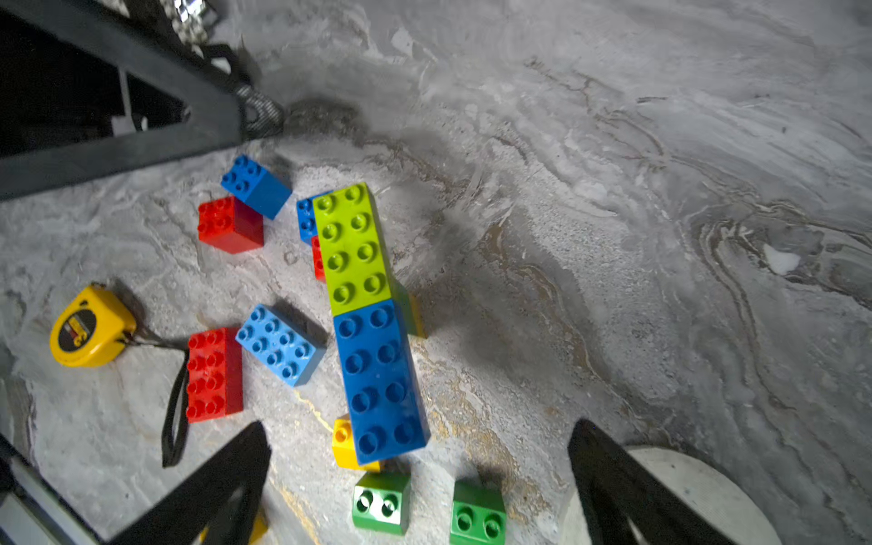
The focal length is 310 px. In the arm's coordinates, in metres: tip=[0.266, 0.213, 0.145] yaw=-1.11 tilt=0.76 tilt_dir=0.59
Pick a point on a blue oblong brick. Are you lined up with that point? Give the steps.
Blue oblong brick: at (379, 381)
Where the gripper would land if it went straight down: (446, 397)
Offset right in the image ≈ -0.026 m
Offset up in the image ≈ 0.014 m
Image right, in the arm's axes = (cos(yaw), sin(yaw)) = (cos(-1.11), sin(-1.11)) = (0.445, -0.896)
Image up, in the arm's axes = (-sin(yaw), cos(yaw)) = (0.896, 0.445)
Move = offset right · image right + offset up · image up = -0.026 · (0.445, -0.896) + 0.014 · (0.896, 0.445) = (0.001, 0.030) m
New position = tip + move = (0.266, 0.213) + (0.001, 0.030) = (0.267, 0.243) m
Distance to move = √(0.001² + 0.030²) = 0.030 m
Lined up (within 0.02 m)? 0.030 ≥ 0.02, so no
